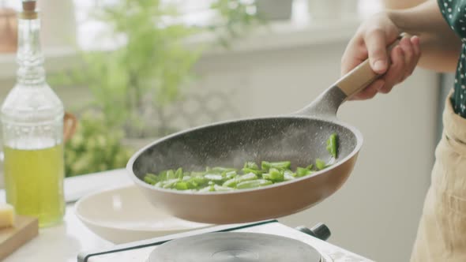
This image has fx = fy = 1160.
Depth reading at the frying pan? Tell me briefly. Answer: 1.37 meters, roughly.
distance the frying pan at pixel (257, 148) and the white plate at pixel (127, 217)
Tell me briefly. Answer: Straight line: 0.24 meters.
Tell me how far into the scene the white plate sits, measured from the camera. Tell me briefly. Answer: 1.51 meters or so.
